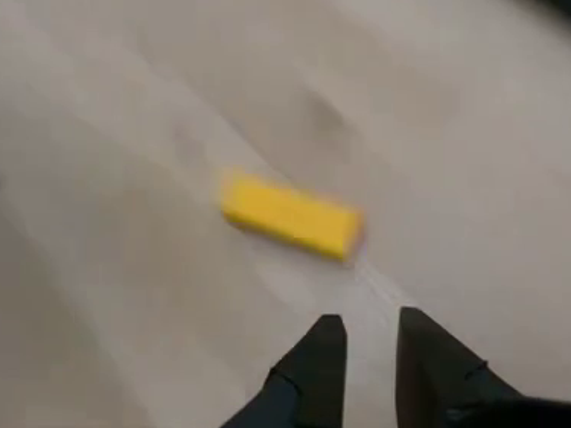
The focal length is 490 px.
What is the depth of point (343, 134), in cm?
25.4
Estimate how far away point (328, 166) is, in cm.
25.3
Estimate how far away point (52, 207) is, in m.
0.288
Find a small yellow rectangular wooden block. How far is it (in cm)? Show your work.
Location: (265, 206)
Opposite edges: (222, 192), (356, 237)
Apparent size = √((356 − 222)² + (237 − 192)²) = 141 px
Physical size ≈ 7.2 cm
Depth = focal length × physical size / apparent size = 490 × 7.2 / 141 = 25.0 cm
